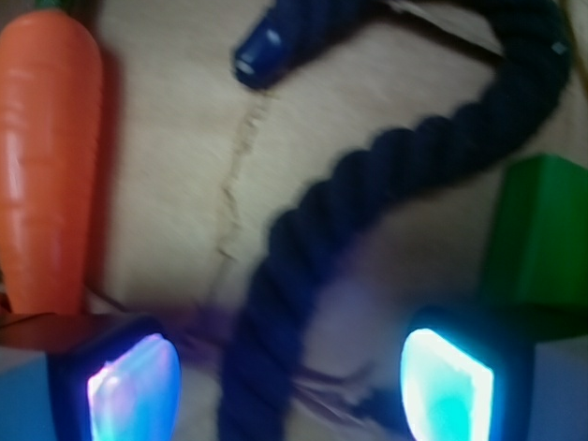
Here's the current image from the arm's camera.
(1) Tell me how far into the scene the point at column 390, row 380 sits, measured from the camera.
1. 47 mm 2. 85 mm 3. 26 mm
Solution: 2
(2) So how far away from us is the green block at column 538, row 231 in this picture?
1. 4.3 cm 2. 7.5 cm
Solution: 2
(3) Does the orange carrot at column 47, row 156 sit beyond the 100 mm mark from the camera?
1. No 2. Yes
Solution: 1
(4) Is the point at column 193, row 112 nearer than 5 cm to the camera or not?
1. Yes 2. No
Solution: 2
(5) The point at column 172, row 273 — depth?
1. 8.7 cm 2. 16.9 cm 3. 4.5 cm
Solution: 1
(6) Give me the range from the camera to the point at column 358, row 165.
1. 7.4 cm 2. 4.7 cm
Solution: 1
